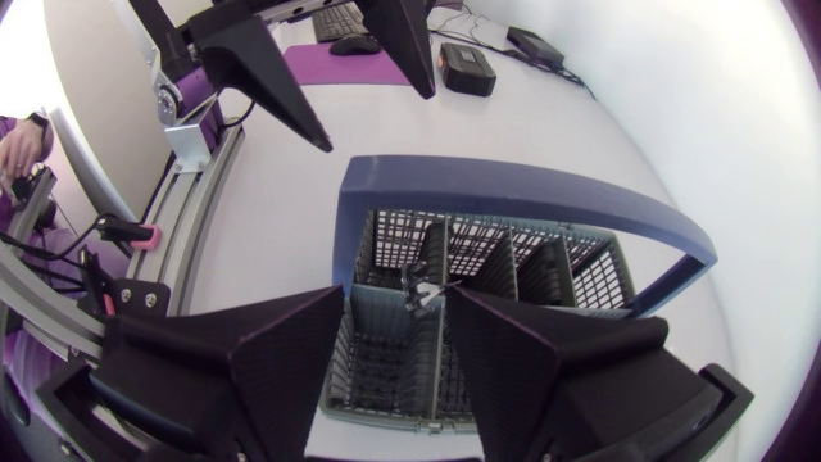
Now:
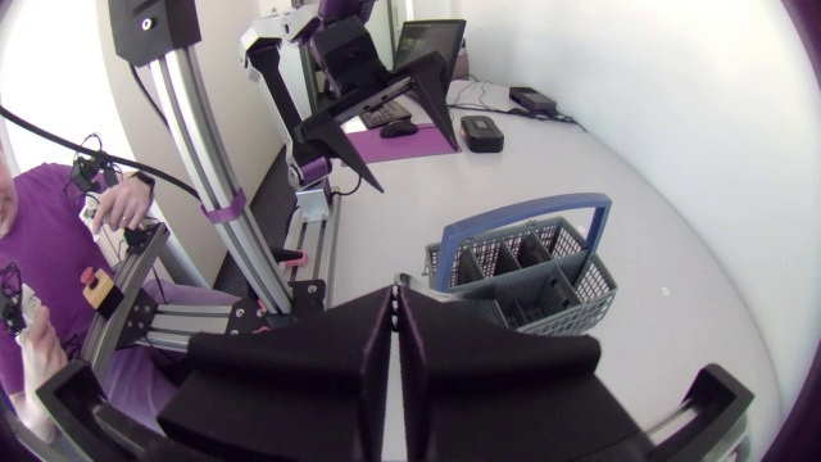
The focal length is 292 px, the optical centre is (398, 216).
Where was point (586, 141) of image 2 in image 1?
[594, 110]
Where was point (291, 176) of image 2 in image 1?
[164, 104]
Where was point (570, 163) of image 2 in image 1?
[576, 133]
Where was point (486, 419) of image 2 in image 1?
on the gripper
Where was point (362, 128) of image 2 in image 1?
[311, 42]
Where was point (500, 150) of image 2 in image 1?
[488, 95]
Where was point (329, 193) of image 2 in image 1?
[217, 128]
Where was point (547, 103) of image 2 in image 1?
[553, 54]
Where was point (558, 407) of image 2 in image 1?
on the gripper
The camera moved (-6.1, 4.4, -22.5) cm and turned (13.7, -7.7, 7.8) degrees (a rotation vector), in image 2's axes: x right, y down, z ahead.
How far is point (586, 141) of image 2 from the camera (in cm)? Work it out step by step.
Same point in image 1: (594, 110)
Lens distortion: too large to triangulate
Estimated depth: about 84.6 cm
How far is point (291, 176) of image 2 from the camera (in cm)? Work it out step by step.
Same point in image 1: (164, 104)
Lens distortion: too large to triangulate
Estimated depth: about 53.7 cm
